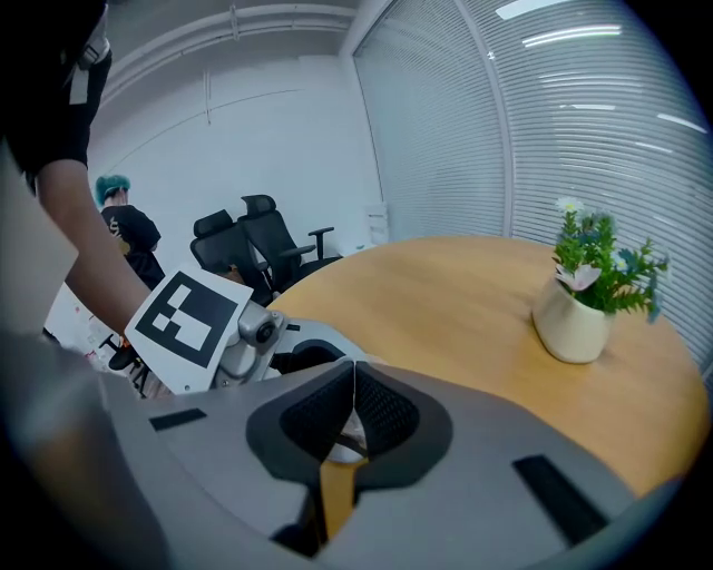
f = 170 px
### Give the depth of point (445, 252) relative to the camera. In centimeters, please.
49.7 cm

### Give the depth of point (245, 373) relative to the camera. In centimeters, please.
9.5 cm

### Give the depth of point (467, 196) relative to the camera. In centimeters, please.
73.8 cm

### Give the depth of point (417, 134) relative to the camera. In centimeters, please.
81.9 cm

